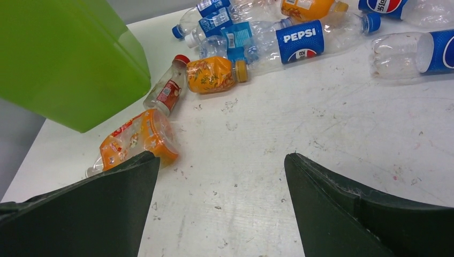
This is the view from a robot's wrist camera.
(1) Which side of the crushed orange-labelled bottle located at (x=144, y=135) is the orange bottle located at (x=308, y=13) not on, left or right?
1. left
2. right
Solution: 1. left
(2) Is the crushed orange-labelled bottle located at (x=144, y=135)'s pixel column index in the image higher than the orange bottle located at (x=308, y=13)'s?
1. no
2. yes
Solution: 1. no
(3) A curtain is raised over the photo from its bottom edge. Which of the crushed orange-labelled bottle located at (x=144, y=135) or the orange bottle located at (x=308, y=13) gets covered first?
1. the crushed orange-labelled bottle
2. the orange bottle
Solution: 1. the crushed orange-labelled bottle
